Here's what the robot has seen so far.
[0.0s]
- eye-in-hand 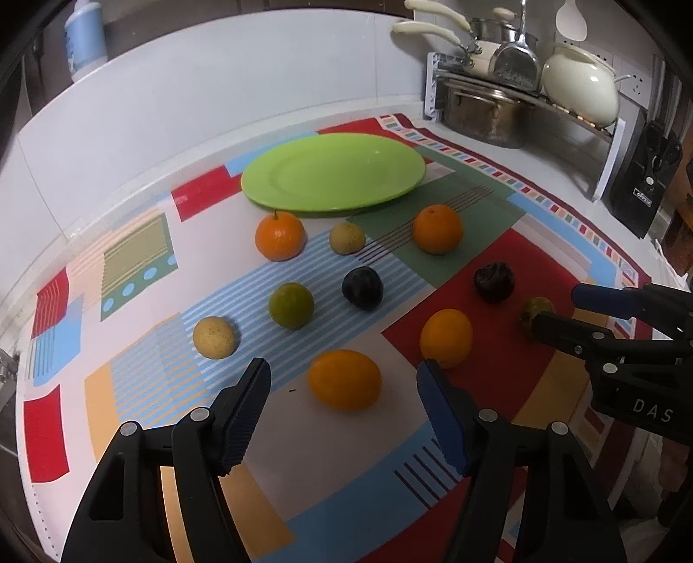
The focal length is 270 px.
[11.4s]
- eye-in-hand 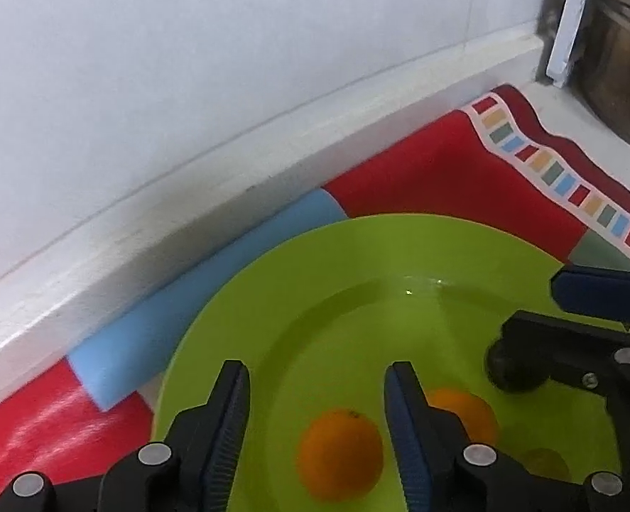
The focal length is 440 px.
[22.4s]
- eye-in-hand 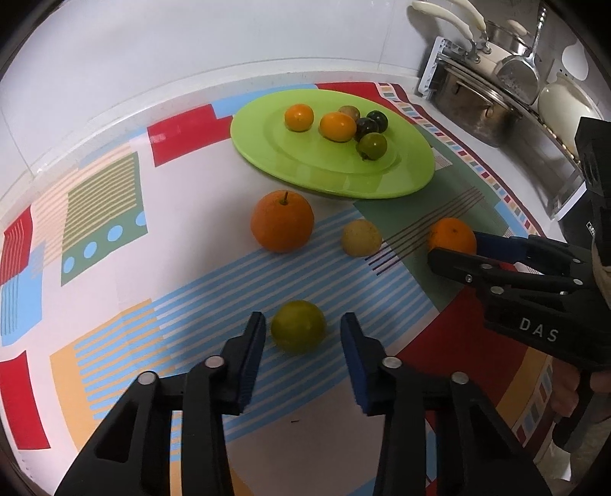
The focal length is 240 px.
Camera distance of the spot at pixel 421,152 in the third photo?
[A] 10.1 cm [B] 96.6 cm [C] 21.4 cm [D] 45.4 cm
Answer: C
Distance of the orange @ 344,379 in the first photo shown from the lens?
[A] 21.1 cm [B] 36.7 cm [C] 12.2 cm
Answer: C
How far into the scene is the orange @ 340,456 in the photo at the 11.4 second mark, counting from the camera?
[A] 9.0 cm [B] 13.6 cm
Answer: B
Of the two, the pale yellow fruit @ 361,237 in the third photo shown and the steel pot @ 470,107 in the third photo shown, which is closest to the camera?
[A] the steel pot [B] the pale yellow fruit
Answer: B
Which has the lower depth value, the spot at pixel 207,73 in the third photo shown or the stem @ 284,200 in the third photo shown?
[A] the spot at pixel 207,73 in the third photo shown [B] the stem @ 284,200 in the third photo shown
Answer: B
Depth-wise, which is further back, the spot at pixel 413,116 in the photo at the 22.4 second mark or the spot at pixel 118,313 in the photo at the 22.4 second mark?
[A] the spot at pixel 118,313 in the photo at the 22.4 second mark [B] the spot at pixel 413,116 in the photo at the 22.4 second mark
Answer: B
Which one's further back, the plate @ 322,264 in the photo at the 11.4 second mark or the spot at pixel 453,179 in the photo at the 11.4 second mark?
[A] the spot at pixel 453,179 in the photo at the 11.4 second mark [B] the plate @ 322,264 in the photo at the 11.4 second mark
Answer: A
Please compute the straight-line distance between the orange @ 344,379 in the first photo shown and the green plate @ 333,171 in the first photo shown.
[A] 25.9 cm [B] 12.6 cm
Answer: A
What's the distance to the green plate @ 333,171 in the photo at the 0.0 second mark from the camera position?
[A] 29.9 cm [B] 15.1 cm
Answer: A
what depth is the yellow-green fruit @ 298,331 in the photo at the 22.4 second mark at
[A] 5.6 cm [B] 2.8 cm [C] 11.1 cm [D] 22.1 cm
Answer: C
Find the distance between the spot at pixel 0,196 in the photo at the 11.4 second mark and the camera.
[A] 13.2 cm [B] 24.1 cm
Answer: A
